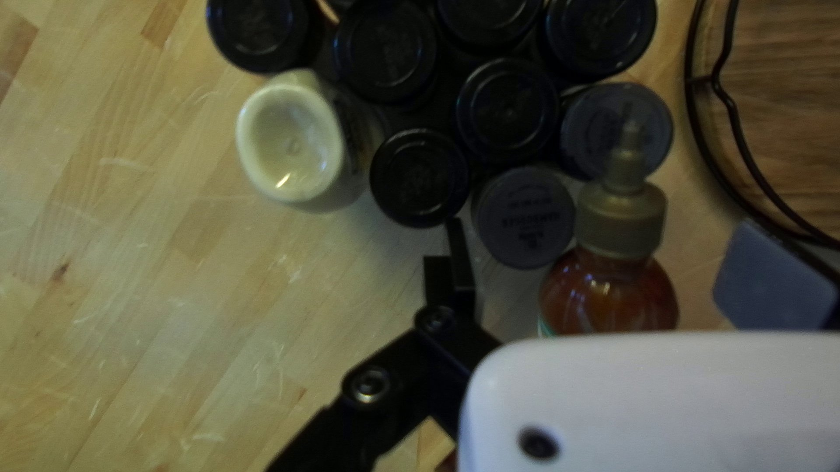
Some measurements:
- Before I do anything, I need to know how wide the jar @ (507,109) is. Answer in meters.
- Close to 0.043 meters.
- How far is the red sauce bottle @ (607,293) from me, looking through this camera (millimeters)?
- Estimated at 185 millimeters.
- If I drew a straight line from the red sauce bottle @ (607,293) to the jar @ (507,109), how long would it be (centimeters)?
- About 8.5 centimeters.
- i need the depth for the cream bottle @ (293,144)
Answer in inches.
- Maybe 6.7 inches.
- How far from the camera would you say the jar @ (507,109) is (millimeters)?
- Estimated at 189 millimeters.
